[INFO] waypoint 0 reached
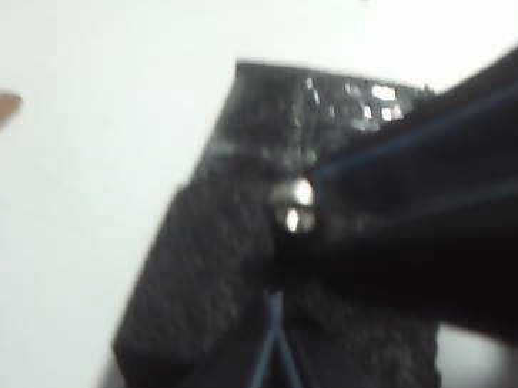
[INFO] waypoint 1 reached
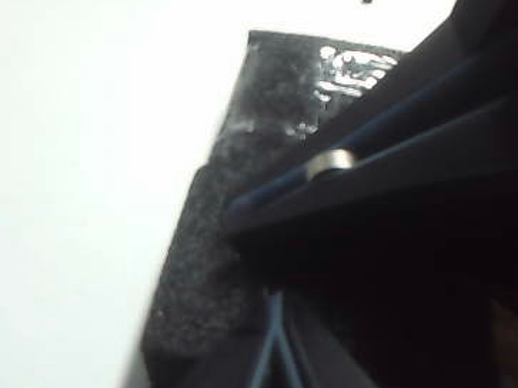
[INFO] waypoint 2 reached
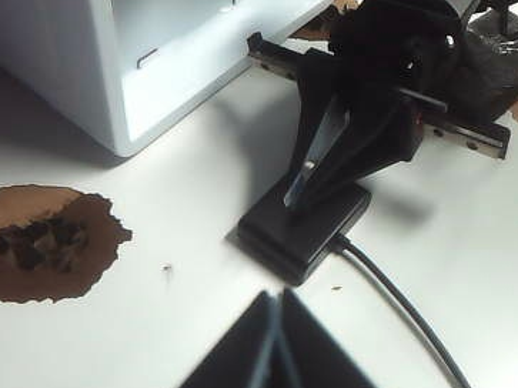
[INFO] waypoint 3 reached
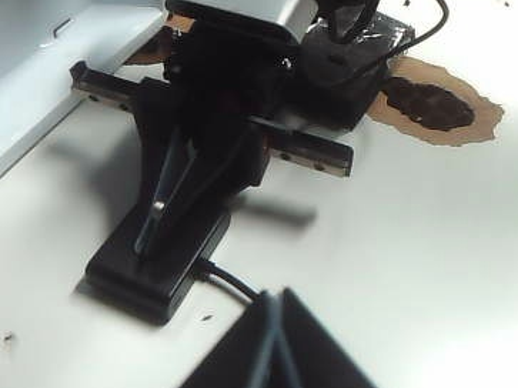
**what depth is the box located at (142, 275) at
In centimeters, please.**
Roughly 34.0 cm.

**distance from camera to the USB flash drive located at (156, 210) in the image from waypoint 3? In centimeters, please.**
33.4 cm, roughly.

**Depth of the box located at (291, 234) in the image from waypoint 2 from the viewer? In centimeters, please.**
Looks like 37.5 cm.

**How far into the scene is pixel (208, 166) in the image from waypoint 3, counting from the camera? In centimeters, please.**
About 33.8 cm from the camera.

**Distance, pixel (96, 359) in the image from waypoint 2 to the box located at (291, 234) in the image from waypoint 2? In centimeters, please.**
It comes to 12.5 cm.

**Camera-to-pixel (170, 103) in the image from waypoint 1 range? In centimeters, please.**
Approximately 21.7 cm.

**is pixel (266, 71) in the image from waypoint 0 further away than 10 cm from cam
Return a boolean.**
true

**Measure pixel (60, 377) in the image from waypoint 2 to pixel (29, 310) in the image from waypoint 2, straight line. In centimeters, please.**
Straight line: 4.5 cm.

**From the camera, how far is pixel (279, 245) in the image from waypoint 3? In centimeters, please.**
Depth: 38.0 cm.

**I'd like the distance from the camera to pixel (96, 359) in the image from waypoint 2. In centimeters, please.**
It's roughly 35.4 cm from the lens.

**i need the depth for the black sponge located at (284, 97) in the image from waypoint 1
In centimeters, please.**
It's 16.2 cm away.

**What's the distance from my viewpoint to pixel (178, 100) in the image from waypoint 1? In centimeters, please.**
21.8 cm from the camera.

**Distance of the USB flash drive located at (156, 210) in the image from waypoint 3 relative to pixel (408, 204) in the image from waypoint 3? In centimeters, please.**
16.4 cm

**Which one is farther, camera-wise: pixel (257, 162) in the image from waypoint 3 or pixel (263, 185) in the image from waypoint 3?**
Pixel (263, 185) in the image from waypoint 3 sits farther back.

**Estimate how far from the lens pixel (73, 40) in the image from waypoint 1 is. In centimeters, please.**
It's 24.5 cm away.

